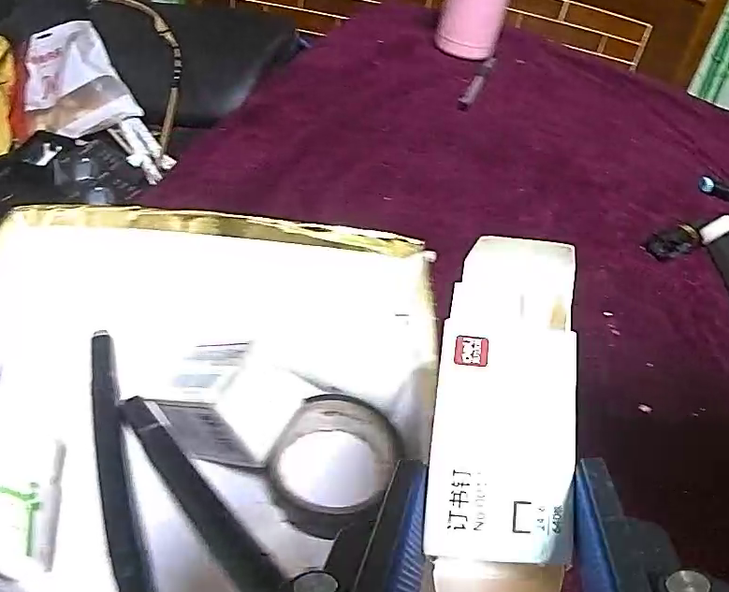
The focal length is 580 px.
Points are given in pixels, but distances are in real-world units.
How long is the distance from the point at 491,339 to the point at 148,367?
188mm

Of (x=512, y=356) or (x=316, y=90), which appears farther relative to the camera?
(x=316, y=90)

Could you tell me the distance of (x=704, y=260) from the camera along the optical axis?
0.39 meters

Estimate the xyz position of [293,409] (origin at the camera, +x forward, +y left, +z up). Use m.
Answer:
(0.224, 0.029, -0.044)

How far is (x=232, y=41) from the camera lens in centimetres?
112.7

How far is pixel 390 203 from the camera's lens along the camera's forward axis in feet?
1.27

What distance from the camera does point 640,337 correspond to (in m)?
0.32

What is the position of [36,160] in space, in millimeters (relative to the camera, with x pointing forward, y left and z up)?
(917, 617, 247)

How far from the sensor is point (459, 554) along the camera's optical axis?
10.6 cm

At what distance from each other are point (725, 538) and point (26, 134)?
1188 millimetres

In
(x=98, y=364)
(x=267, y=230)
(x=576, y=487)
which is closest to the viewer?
(x=576, y=487)

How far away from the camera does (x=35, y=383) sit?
23.7cm

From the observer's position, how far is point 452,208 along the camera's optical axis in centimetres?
39.0

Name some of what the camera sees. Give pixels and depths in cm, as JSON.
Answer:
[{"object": "white staple box", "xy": [504, 409], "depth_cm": 11.8}, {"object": "gold-rimmed white box", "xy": [205, 219], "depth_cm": 28.3}]

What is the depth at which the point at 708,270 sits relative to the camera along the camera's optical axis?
0.38m

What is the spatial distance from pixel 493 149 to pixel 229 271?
0.878 ft

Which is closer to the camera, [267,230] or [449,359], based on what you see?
[449,359]

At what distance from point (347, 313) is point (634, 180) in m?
0.33
